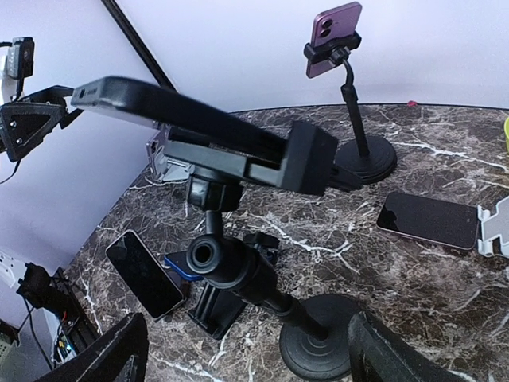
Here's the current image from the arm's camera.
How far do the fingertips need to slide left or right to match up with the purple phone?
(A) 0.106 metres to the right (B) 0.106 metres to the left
A

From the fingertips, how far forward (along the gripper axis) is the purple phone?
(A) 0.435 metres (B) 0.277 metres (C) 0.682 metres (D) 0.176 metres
B

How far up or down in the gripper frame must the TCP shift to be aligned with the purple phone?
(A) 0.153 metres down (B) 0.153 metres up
B

